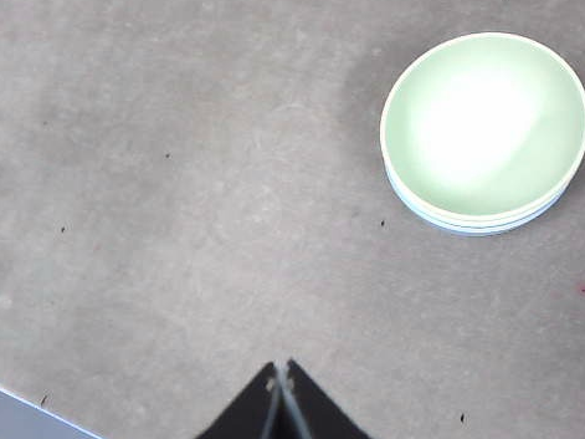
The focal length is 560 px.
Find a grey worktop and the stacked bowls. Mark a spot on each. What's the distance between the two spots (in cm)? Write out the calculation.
Grey worktop: pixel (123, 220), depth: about 52.3 cm
Stacked bowls: pixel (486, 134), depth: about 44.0 cm
Gap in the image plane: about 31.4 cm
Depth gap = 52.3 - 44.0 = 8.3 cm
Straight-line distance = sqrt(gap in the image plane^2 + depth gap^2) = sqrt(31.4^2 + 8.3^2) = 32.5 cm
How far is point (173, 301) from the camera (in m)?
0.491
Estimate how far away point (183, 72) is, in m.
0.553
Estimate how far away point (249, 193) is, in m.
0.503
